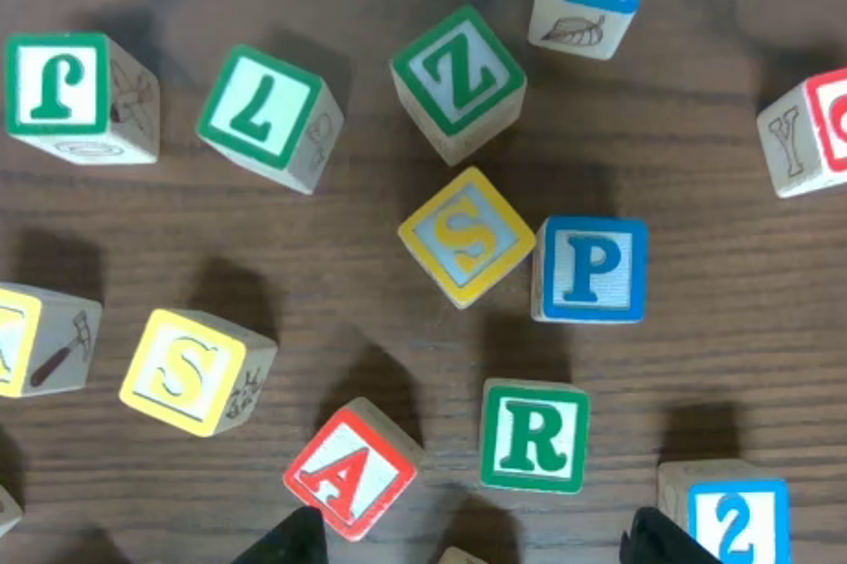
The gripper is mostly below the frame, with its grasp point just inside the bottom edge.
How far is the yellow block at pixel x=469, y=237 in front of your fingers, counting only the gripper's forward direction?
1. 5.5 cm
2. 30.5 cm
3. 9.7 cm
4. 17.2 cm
3
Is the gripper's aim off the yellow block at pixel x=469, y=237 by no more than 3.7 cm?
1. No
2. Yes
2
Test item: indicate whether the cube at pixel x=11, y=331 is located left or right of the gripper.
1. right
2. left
2
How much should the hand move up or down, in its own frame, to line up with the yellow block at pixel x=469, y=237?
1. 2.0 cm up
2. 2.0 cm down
1
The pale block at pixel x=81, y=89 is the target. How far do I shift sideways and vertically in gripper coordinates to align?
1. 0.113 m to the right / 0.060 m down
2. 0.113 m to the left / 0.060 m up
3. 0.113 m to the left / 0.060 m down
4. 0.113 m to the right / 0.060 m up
2
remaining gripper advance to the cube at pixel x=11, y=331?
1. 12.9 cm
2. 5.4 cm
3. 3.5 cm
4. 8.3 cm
4
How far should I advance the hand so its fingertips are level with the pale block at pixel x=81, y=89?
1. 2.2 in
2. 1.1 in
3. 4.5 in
3
